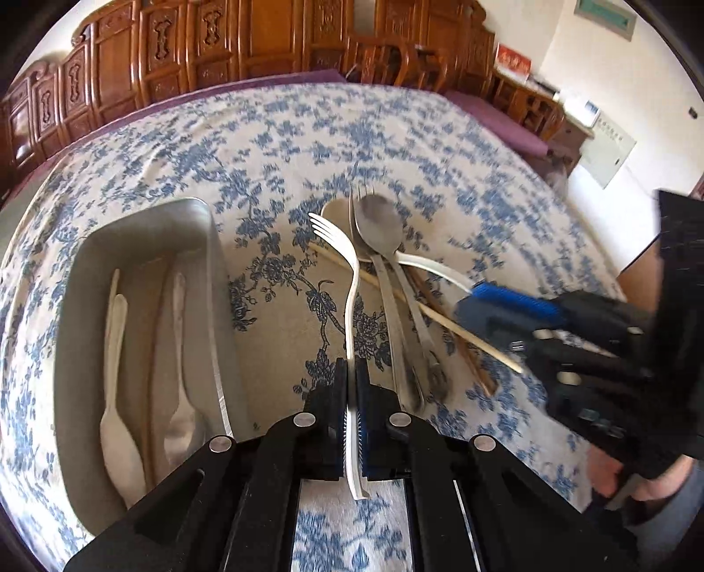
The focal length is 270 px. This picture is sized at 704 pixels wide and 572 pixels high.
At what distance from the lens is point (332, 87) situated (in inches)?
17.70

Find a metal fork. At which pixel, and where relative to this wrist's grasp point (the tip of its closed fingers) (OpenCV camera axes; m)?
(353, 219), offset (0.001, -0.096, 0.071)

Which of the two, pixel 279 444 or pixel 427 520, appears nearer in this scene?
pixel 427 520

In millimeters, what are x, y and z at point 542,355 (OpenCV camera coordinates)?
(84, 24, 95)

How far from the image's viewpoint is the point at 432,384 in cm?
17.0

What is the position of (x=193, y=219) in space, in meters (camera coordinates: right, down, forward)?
(-0.114, -0.058, 0.165)

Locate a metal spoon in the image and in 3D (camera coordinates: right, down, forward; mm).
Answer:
[378, 229], at (21, -54, 204)

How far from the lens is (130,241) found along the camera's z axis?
15.8cm

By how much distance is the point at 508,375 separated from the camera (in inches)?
7.07

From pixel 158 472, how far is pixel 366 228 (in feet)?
0.754

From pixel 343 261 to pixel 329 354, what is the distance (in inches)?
2.99

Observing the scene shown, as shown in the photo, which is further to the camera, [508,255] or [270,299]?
[508,255]

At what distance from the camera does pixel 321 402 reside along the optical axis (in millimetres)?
92

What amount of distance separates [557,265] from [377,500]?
1.021ft

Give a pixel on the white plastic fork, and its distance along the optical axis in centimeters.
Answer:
(350, 314), 15.5 centimeters

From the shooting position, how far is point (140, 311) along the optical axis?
0.162 metres

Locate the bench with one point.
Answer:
(209, 44)

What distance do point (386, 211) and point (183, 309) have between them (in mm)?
174

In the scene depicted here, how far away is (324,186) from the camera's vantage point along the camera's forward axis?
25.6cm

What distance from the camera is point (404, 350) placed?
0.178 m

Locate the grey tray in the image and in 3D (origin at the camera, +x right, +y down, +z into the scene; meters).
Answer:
(211, 246), at (-0.080, -0.031, 0.139)

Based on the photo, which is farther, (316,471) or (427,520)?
(316,471)
